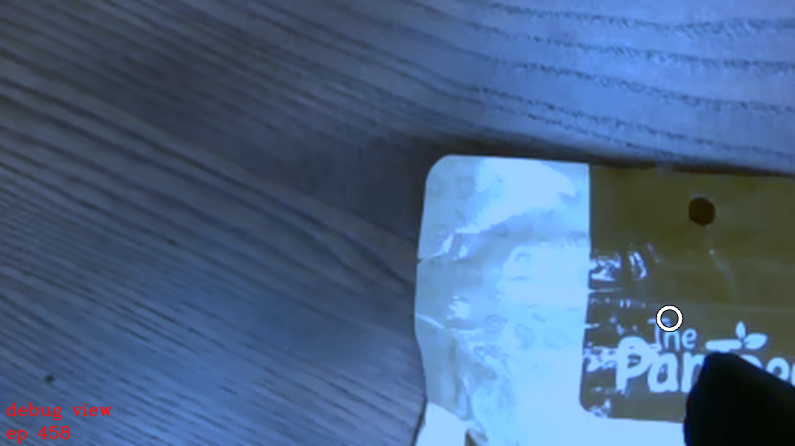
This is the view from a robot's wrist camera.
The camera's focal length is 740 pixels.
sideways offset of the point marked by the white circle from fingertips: 8.9 cm right
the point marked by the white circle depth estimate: 19.0 cm
